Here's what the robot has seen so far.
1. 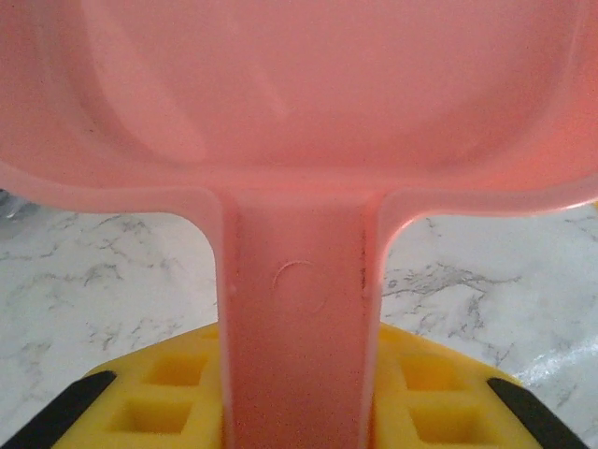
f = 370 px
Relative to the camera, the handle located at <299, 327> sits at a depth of 6 centimeters.
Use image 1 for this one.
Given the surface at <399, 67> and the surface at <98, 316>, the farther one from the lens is the surface at <98, 316>.
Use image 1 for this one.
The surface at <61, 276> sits 23 centimeters from the camera.
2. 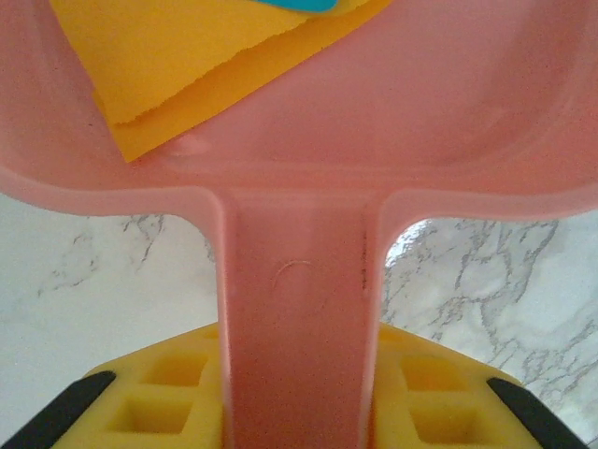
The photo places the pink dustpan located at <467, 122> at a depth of 9 centimeters.
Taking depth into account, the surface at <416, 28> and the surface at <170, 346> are 9 centimeters apart.
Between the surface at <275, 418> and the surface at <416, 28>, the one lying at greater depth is the surface at <416, 28>.
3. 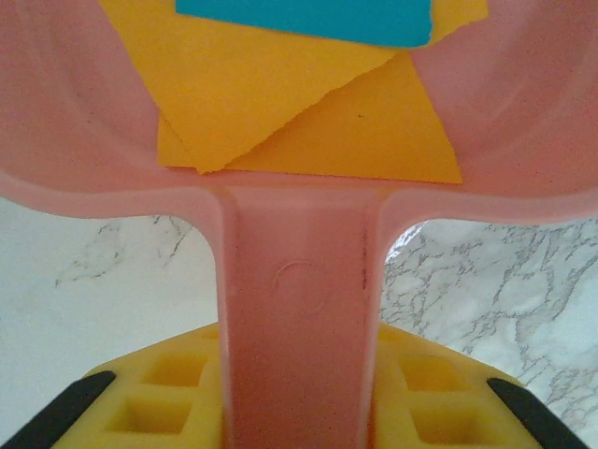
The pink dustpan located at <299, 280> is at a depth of 6 centimeters.
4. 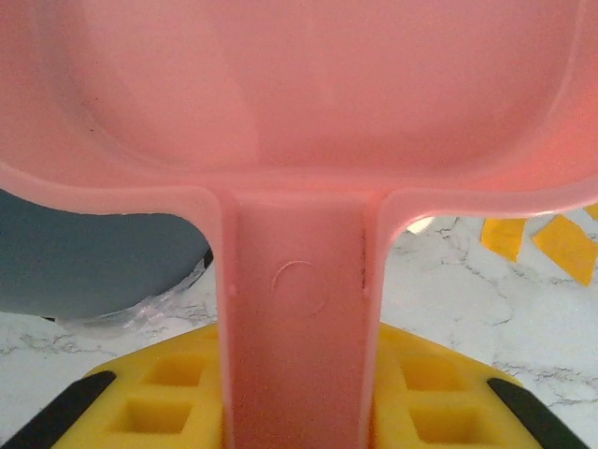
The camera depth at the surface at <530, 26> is 8 centimeters.
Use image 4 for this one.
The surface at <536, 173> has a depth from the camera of 7 centimeters.
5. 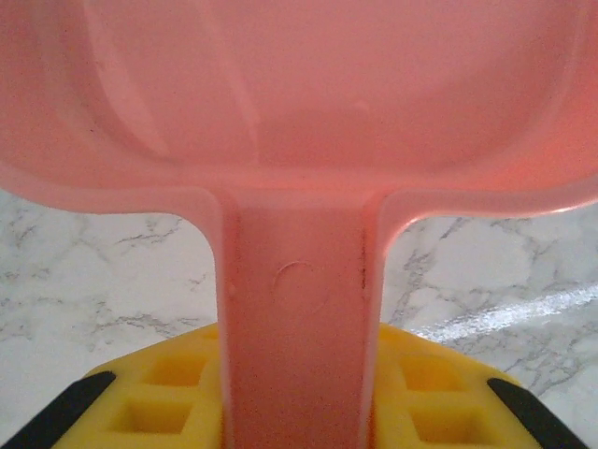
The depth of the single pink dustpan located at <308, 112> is 9 centimeters.
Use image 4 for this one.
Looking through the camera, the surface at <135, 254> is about 22 centimeters away.
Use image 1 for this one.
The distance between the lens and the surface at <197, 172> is 9 centimeters.
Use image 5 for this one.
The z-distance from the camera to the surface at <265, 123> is 9 centimeters.
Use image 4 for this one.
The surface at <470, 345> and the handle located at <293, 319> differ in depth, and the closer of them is the handle located at <293, 319>.
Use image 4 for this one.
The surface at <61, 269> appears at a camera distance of 18 centimeters.
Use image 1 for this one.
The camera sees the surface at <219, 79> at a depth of 9 centimeters.
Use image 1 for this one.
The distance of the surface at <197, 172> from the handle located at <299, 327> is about 5 centimeters.
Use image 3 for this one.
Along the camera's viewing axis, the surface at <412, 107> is 8 centimeters out.
